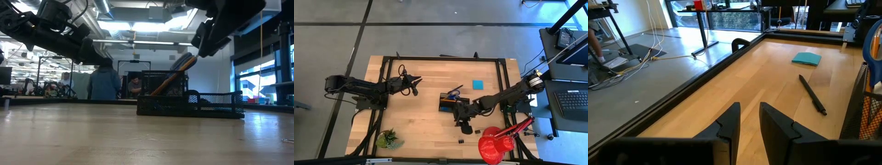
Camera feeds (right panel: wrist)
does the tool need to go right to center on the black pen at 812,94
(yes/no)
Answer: Yes.
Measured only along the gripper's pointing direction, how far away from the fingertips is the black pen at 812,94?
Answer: 202 mm.
